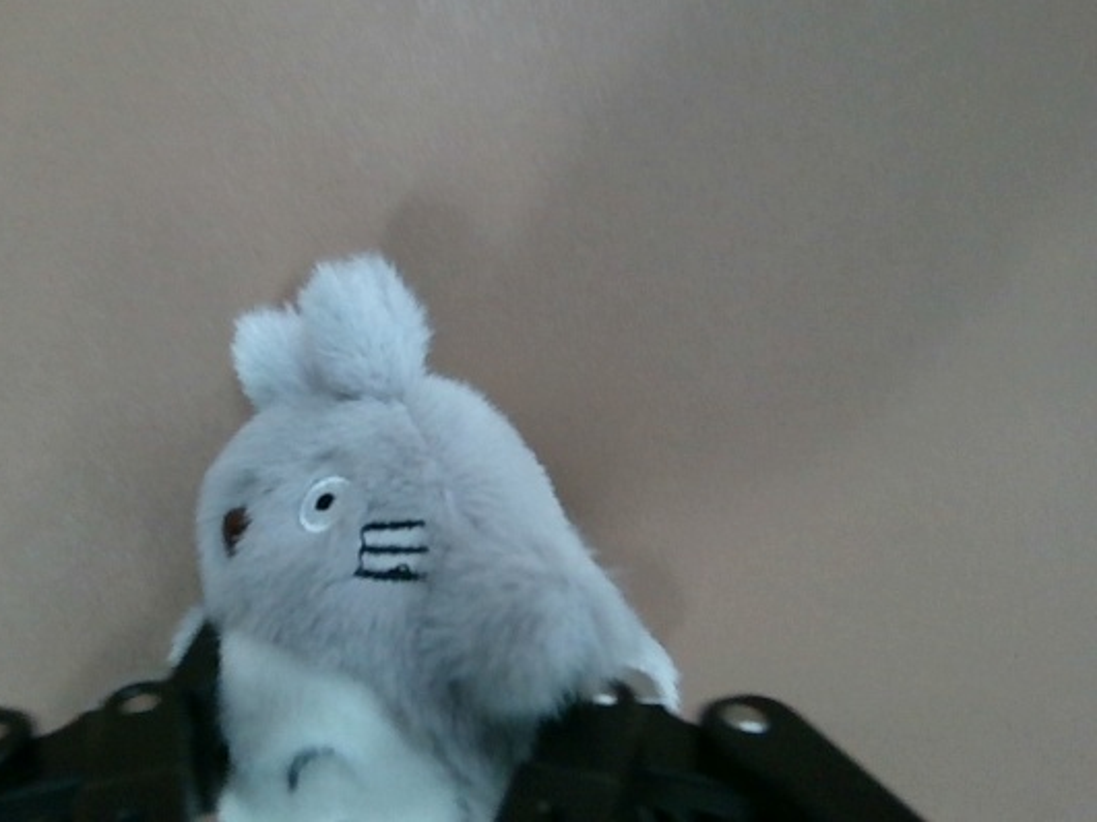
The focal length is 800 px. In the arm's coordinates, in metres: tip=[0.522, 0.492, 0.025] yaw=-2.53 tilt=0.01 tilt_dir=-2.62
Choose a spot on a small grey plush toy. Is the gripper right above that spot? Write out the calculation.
Small grey plush toy: at (395, 575)
Spot straight below the gripper: (388, 620)
Error right in the image ≈ 0.003 m
Error up in the image ≈ 0.026 m
Image right, in the arm's axes = (cos(yaw), sin(yaw)) = (cos(-2.53), sin(-2.53)) = (-0.819, -0.574)
Image up, in the arm's axes = (-sin(yaw), cos(yaw)) = (0.574, -0.819)
Move = error right × image right + error up × image up = 0.003 × (-0.819, -0.574) + 0.026 × (0.574, -0.819) = (0.012, -0.023) m
Target = tip + move = (0.522, 0.492) + (0.012, -0.023) = (0.534, 0.469) m
Length of the move = √(0.012² + (-0.023)²) = 0.026 m
Lined up (within 0.02 m)? 0.026 ≥ 0.02, so no
